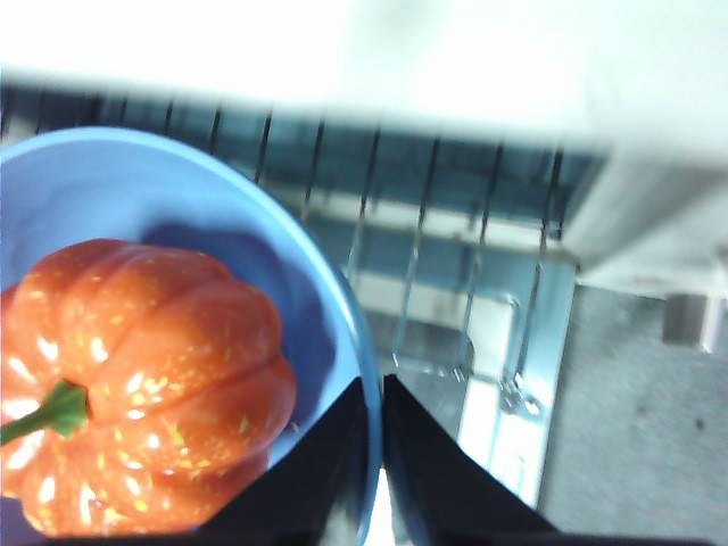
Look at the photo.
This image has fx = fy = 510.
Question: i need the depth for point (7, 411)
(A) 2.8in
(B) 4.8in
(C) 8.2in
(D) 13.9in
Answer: B

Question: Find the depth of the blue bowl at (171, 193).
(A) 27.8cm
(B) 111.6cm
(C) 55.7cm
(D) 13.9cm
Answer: D

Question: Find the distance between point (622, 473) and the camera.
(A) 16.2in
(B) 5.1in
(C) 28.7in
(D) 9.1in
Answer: D

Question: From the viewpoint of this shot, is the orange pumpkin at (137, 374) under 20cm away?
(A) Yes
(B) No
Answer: A

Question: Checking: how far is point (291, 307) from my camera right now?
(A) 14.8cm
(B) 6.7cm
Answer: A

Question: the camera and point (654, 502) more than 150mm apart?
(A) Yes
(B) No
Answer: A

